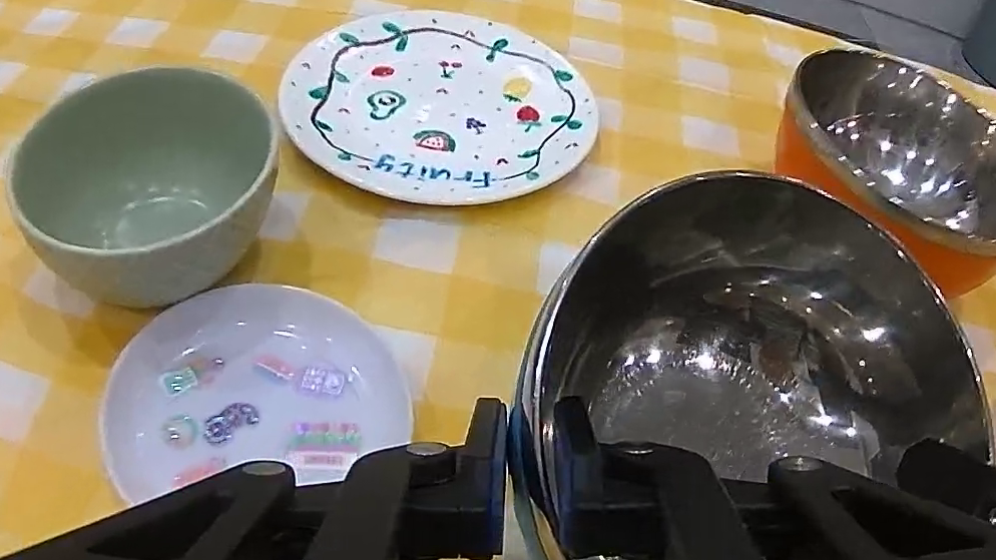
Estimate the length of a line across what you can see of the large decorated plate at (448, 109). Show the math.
Physical size: about 14.4 cm
Edge pixels: (280, 89), (596, 126)
Apparent size = sqrt((596 - 280)^2 + (126 - 89)^2) = 318 px
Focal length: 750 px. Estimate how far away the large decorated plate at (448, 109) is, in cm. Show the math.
Depth = focal length * physical size / apparent size = 750 * 14.4 / 318 = 34.0 cm
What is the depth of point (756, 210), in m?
0.176
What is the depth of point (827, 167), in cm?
26.1
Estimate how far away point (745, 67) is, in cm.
42.8
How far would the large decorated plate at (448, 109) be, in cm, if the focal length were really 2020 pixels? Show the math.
Depth = focal length * physical size / apparent size = 2020 * 14.4 / 318 = 91.5 cm
